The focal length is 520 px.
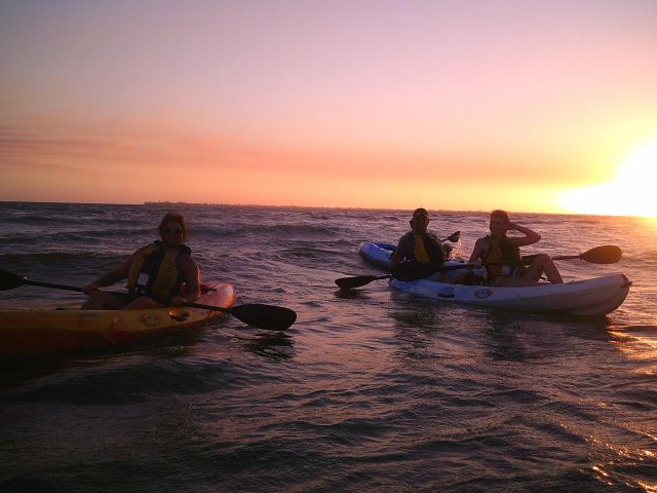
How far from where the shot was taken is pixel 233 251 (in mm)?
16916

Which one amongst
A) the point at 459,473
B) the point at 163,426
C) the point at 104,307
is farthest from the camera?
the point at 104,307

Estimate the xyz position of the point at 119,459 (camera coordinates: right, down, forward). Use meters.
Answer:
(-1.14, 1.17, 2.87)

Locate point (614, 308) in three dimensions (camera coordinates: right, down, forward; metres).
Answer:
(4.05, 0.88, 7.36)

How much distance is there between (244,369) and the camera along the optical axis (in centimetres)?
476

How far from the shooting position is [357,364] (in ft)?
16.2

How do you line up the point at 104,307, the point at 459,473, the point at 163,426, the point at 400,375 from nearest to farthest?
the point at 459,473, the point at 163,426, the point at 400,375, the point at 104,307

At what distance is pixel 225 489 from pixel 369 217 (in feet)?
211

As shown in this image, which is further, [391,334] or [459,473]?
[391,334]

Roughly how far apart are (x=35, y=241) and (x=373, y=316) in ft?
46.7

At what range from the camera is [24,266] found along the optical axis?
38.2 ft

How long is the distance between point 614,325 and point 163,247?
5909 millimetres

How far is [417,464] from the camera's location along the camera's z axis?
9.30 ft

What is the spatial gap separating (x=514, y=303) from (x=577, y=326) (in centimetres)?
110

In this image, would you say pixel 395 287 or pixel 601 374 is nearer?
pixel 601 374

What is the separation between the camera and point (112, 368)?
4.58 metres

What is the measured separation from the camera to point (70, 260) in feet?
42.2

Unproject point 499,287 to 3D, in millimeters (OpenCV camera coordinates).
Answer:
(2728, 648, 8314)

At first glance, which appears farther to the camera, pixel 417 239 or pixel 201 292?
pixel 417 239

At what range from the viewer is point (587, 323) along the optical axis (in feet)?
23.5

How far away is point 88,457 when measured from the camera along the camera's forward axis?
2.89 meters

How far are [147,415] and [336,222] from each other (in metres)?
37.8

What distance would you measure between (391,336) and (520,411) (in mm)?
2710
